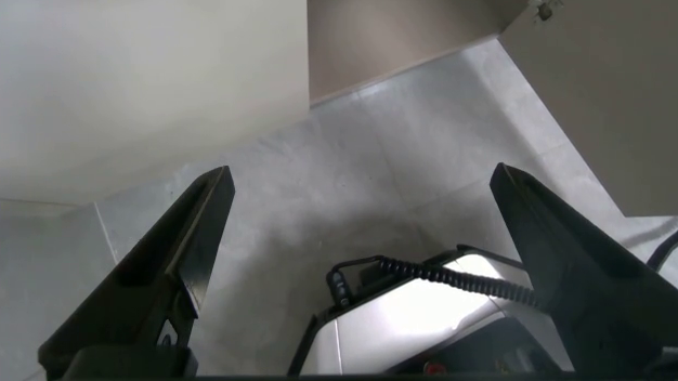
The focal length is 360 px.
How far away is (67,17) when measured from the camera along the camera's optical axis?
0.214m

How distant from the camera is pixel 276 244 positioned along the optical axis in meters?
0.680

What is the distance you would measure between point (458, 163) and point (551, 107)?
19.2 cm

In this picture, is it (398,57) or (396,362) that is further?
(398,57)

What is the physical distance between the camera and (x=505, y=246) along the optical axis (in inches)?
28.29

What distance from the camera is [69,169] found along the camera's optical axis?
1.402 feet

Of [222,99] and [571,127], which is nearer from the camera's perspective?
[222,99]

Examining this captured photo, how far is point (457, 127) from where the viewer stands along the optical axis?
736 millimetres

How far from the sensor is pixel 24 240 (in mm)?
470

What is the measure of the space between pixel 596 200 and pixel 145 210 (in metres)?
0.914

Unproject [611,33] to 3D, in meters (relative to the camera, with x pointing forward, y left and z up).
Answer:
(0.478, -0.371, 0.215)

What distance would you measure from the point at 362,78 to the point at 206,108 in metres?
0.342

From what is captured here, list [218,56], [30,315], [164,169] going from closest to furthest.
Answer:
[218,56]
[30,315]
[164,169]

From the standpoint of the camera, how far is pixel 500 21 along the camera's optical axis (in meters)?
0.640

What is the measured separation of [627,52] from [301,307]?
65.4 cm

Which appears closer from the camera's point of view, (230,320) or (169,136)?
(169,136)

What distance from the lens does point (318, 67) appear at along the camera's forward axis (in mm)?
652

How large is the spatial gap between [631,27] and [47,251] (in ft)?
2.812

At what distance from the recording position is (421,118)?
0.731m

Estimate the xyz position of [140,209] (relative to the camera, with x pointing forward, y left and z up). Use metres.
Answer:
(0.655, 0.373, -0.036)

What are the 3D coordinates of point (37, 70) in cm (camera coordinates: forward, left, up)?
(24.6, 21.3, 8.5)

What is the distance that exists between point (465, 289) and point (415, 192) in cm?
29.1

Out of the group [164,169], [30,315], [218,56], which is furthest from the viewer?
[164,169]
